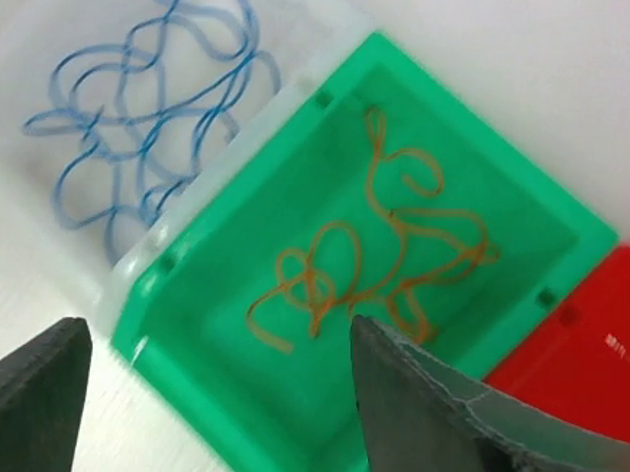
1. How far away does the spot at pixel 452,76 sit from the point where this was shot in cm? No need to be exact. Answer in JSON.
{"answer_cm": 33}
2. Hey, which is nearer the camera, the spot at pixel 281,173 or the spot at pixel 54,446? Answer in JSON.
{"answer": "spot at pixel 54,446"}
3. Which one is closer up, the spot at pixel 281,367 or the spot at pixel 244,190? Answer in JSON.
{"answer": "spot at pixel 244,190"}
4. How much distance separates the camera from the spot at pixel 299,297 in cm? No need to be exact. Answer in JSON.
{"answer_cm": 32}
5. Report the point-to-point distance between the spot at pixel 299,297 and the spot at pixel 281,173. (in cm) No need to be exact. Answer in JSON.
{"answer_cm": 8}
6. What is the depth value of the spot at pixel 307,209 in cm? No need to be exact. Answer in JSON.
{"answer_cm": 32}
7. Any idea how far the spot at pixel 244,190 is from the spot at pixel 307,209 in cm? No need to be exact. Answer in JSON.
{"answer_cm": 7}
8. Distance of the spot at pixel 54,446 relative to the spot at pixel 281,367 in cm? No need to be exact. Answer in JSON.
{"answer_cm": 21}
